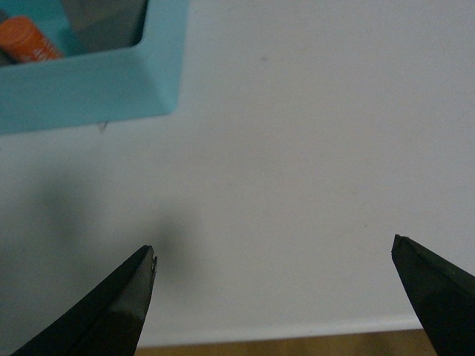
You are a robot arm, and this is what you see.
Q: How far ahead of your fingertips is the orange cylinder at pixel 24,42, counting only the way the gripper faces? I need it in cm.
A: 28.1 cm
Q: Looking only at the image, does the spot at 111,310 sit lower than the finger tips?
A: yes
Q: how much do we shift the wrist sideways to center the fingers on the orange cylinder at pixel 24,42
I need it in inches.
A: left: 9.7 in
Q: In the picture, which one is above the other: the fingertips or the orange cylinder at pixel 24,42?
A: the orange cylinder at pixel 24,42
